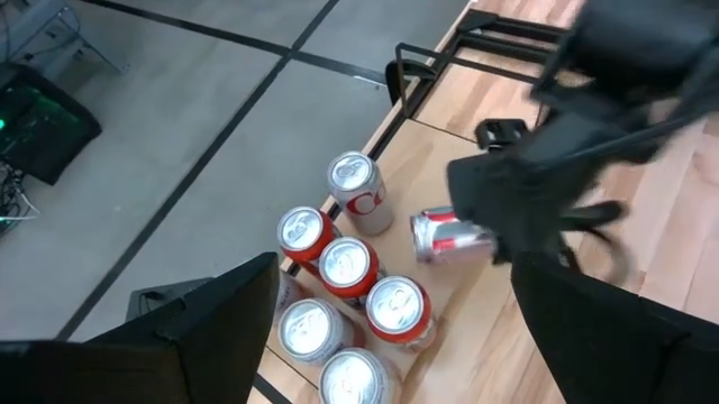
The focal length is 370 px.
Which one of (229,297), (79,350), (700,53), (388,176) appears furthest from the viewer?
(388,176)

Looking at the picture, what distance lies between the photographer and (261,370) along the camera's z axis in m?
0.51

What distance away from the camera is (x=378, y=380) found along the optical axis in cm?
32.6

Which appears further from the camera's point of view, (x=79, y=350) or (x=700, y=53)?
(x=700, y=53)

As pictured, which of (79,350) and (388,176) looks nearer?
(79,350)

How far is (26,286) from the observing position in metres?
1.83

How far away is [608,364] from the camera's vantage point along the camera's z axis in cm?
7.1

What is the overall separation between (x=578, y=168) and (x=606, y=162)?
0.02 metres

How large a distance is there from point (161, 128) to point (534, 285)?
243.3 cm

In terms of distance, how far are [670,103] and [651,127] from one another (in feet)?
0.06

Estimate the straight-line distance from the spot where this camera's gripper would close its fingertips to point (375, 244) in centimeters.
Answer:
40.9

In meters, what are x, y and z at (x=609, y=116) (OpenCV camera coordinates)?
(0.150, -0.055, 0.220)

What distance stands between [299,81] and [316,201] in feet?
2.56

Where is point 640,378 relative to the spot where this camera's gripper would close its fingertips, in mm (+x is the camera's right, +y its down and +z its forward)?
(39, 12, -46)

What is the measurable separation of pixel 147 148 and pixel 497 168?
7.498 feet

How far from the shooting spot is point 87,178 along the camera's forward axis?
2.10 m

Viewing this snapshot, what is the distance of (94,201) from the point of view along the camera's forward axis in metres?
2.00

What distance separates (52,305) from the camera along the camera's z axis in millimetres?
1739

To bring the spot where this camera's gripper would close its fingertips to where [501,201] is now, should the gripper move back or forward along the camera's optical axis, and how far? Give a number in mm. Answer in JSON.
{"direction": "forward", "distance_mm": 147}

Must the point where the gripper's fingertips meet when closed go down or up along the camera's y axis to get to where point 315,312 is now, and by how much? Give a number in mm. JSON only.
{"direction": "down", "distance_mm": 88}

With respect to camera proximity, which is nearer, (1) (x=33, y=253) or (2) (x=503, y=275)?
(2) (x=503, y=275)

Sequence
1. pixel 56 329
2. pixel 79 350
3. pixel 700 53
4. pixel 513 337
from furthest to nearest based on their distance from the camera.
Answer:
pixel 56 329
pixel 513 337
pixel 700 53
pixel 79 350

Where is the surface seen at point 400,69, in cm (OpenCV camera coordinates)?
(6.0, -21.9, 58.3)

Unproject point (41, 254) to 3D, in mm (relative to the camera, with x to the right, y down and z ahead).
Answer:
(-1710, 259, 1913)

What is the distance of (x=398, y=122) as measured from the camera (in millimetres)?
631

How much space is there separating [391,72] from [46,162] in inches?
93.15

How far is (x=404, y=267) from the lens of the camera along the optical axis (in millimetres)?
490
